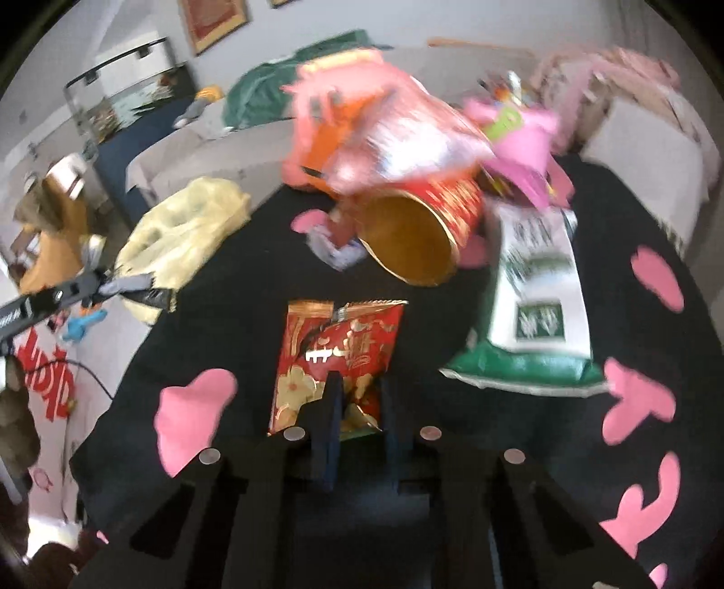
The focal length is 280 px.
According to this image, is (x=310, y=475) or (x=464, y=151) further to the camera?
(x=464, y=151)

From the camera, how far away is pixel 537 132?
0.638ft

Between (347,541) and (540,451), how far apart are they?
96mm

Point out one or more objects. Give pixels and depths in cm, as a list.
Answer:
- black table (244, 290): 22.6 cm

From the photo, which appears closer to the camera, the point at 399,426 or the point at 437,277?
the point at 399,426

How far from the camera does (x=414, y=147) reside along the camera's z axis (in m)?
0.134

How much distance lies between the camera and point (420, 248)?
0.164m

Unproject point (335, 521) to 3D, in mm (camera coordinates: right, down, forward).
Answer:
(-11, 96, 97)

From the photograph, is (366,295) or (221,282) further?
(221,282)

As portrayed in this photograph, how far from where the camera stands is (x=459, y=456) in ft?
0.217

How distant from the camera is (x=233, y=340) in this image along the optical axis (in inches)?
7.42

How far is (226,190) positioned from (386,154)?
27.7 cm

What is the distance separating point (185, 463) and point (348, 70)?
0.383 meters

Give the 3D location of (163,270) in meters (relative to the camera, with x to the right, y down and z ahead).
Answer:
(-0.234, -0.044, 0.267)

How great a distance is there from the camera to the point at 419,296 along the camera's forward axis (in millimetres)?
177

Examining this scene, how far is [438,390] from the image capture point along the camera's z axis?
132 mm

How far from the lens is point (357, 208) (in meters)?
0.179

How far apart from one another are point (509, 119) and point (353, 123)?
169 millimetres
